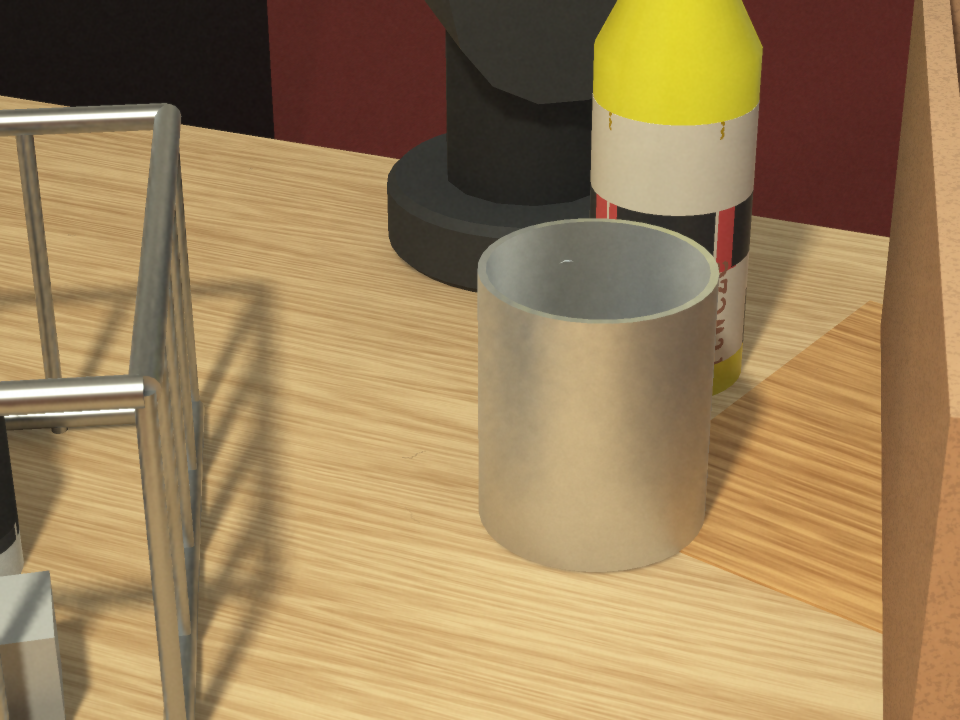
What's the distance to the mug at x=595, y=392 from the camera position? 68.5 cm.
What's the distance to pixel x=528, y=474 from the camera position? 71.0 cm.
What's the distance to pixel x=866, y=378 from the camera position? 84.6 cm.
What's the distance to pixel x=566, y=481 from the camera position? 70.3 cm.
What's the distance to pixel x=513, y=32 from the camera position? 86.0 cm.
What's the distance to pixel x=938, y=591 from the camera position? 50.2 cm.
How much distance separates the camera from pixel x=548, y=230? 74.2 cm.
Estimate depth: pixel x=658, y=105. 77.0 cm.
